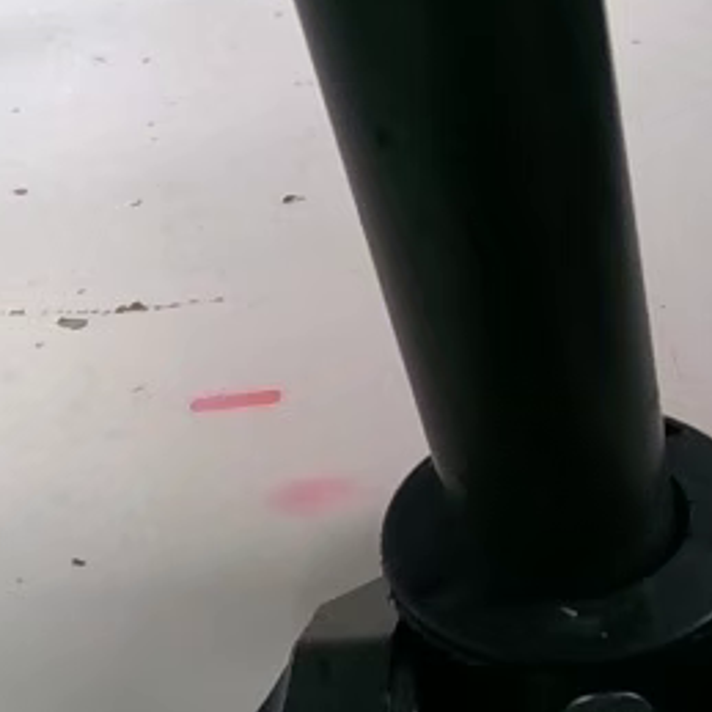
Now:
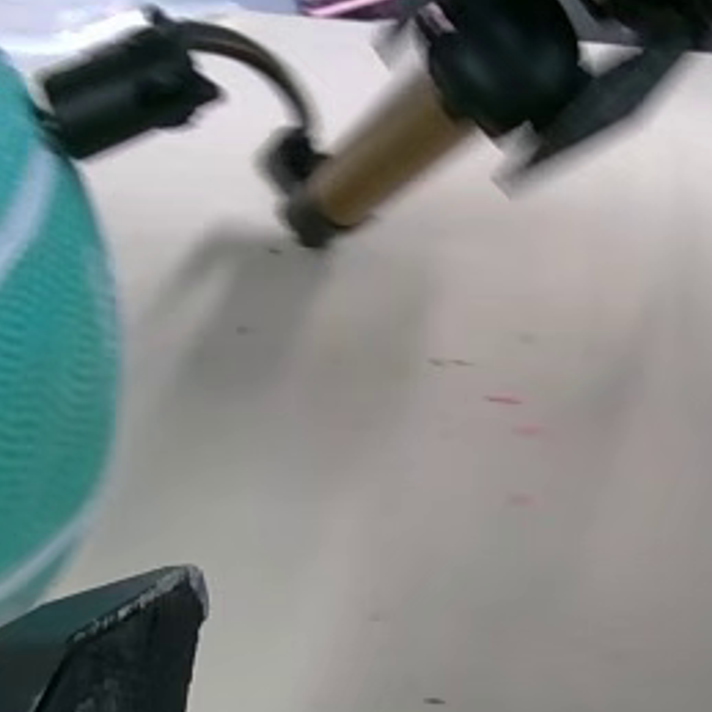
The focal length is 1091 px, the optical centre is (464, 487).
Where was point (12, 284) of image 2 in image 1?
out of view
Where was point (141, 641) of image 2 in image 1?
on the gripper
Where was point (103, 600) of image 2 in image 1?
on the gripper
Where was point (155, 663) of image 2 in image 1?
on the gripper
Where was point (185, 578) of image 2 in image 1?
on the gripper
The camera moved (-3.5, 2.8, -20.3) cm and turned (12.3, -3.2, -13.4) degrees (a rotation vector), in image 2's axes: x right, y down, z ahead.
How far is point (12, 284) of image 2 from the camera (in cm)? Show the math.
In image 1: out of view, so can't triangulate
Depth by eye ≈ 17.1 cm
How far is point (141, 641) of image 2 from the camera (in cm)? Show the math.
In image 1: it moves with the camera, so can't triangulate
Depth by eye ≈ 8.6 cm
